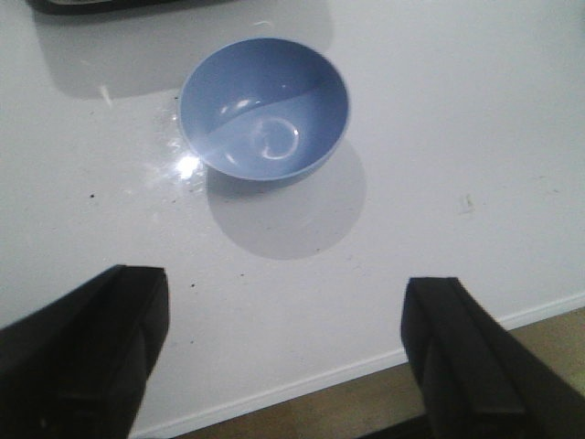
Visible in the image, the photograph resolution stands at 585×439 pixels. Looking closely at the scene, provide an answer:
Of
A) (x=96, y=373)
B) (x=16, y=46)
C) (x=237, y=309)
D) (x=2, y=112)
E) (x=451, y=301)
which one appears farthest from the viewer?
(x=16, y=46)

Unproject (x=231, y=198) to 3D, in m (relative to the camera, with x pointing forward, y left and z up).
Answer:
(0.378, 0.052, 0.001)

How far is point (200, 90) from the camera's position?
0.372 metres

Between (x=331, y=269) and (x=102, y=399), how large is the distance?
0.948ft

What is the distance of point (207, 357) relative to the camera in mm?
325

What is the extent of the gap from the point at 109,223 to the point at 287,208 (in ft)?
0.477

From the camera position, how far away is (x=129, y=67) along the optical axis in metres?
0.433

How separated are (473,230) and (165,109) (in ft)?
0.949

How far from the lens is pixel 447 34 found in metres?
0.453

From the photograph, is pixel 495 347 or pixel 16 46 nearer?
pixel 495 347

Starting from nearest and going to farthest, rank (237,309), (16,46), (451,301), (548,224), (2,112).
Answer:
(451,301) < (237,309) < (548,224) < (2,112) < (16,46)

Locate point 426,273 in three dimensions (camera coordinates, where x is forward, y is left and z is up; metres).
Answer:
(0.352, -0.104, -0.059)

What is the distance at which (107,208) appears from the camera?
14.61 inches

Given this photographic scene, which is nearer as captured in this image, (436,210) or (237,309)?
(237,309)

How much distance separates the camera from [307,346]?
0.329m

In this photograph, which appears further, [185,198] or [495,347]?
[185,198]

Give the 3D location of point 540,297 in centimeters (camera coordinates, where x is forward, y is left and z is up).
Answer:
(34.7, -19.0, -7.6)

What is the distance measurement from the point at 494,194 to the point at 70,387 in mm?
370

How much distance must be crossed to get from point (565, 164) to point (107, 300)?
1.333 ft

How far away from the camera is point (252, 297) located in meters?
0.343

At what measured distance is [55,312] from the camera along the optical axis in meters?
0.084

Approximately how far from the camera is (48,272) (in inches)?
13.73

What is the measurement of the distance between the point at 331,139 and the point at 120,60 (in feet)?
0.752
